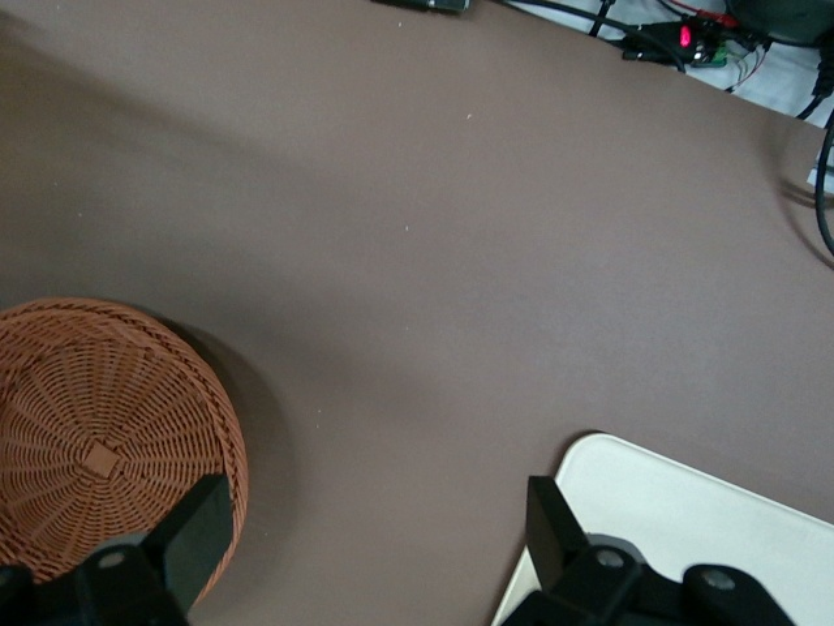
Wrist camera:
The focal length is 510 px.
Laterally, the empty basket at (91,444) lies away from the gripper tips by 28.2cm left.
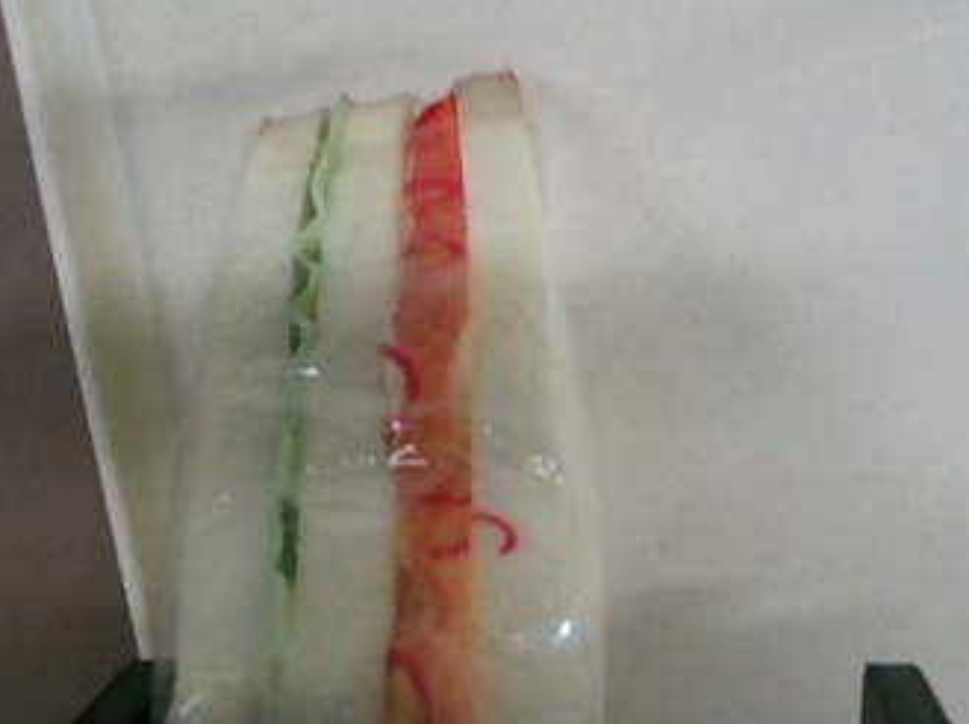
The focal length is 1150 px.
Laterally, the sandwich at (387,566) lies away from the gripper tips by 1.8cm left.
